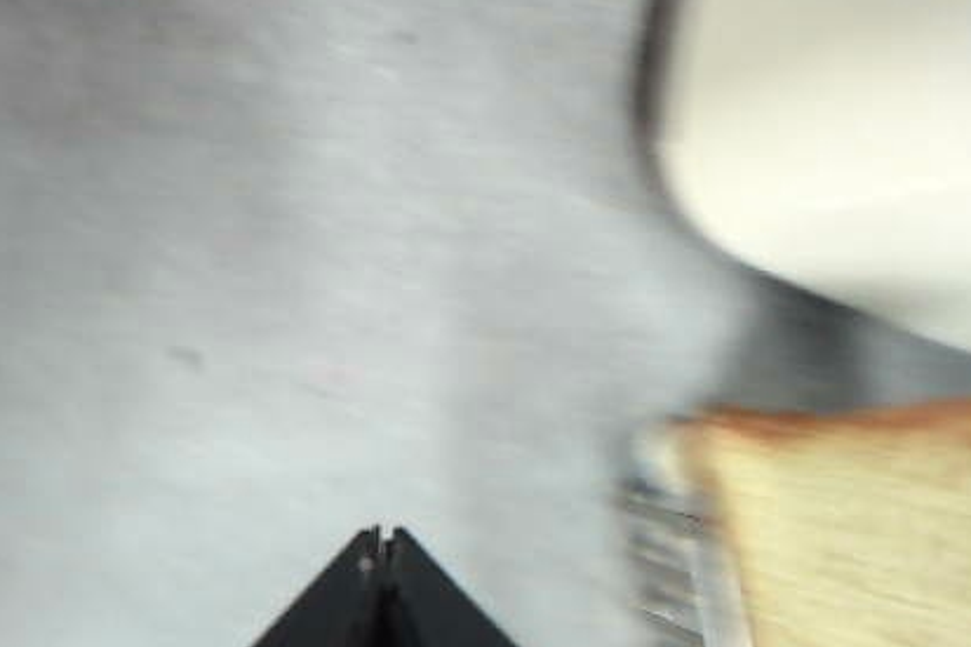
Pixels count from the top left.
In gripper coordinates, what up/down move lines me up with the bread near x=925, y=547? down 3 in
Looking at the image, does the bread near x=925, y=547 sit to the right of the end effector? yes
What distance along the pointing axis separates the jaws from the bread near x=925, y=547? 6 in
